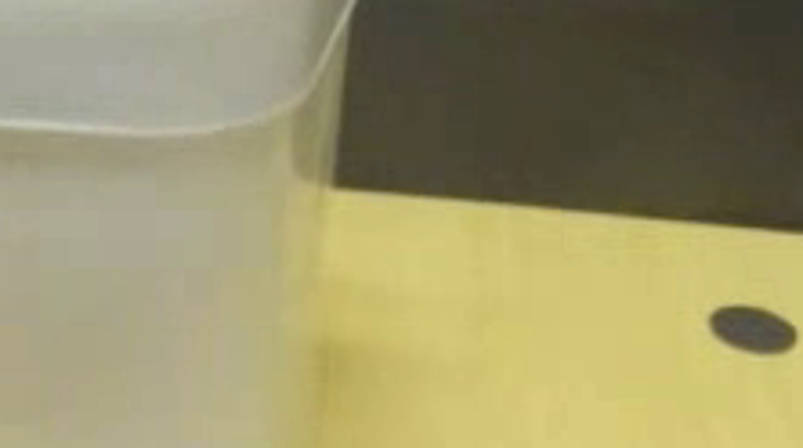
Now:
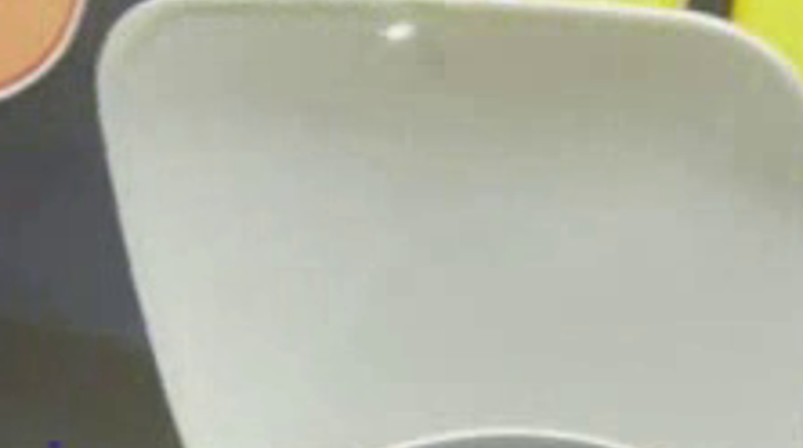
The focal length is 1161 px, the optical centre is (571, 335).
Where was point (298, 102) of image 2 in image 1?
out of view
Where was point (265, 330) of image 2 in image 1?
out of view
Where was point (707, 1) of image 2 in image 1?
out of view
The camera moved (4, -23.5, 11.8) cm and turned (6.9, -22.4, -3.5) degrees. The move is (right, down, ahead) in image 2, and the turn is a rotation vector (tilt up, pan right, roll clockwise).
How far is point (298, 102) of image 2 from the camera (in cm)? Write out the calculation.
In image 1: out of view, so can't triangulate
Depth by eye ≈ 26.2 cm
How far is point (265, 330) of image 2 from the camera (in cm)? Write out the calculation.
In image 1: out of view, so can't triangulate
Depth by eye ≈ 30.4 cm
